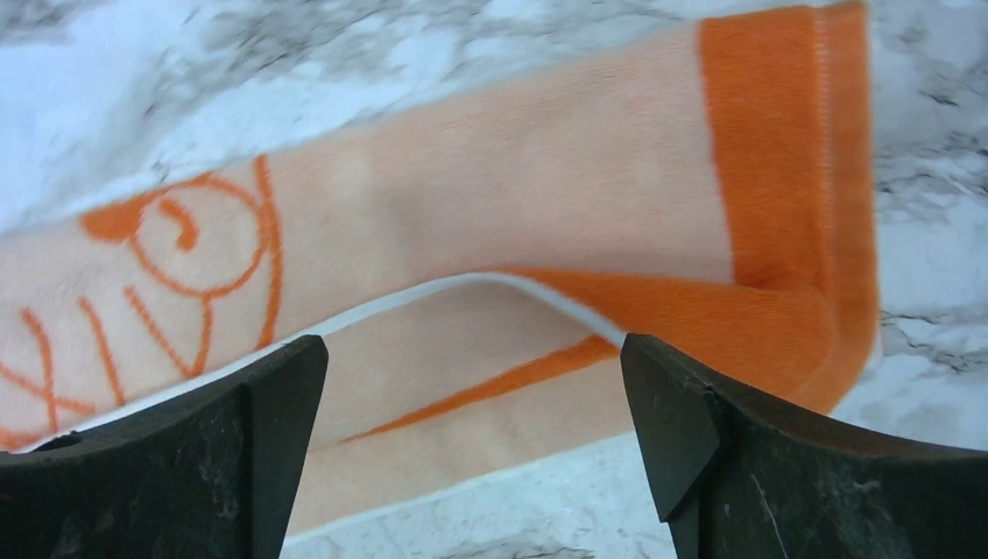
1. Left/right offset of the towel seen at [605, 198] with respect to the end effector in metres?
right by 0.053 metres
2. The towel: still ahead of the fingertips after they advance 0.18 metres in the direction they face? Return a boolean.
false
